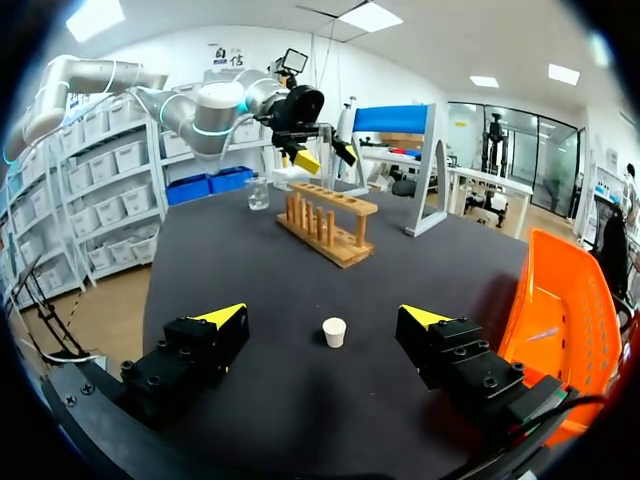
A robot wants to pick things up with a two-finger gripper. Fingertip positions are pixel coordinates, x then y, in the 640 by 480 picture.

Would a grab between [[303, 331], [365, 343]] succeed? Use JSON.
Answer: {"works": true}

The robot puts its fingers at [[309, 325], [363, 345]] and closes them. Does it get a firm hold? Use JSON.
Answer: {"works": true}

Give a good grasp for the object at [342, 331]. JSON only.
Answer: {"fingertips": [[313, 337], [355, 336]]}

